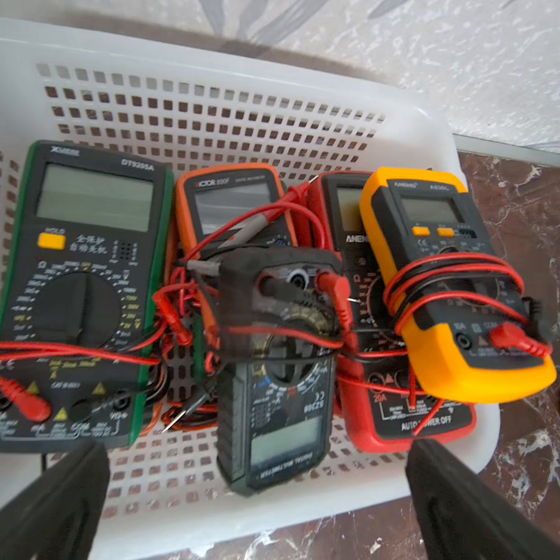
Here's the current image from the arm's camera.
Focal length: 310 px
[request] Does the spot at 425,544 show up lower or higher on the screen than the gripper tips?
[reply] In the photo, the spot at 425,544 appears lower than the gripper tips.
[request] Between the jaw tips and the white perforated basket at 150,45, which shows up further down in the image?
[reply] The jaw tips are further down in the image.
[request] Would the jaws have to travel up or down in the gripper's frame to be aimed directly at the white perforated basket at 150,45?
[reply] In the tool frame, the vertical direction toward the white perforated basket at 150,45 is up.
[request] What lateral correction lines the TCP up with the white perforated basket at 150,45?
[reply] 66 mm left to line up with the white perforated basket at 150,45.
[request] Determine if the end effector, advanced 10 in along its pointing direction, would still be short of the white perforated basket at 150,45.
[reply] no
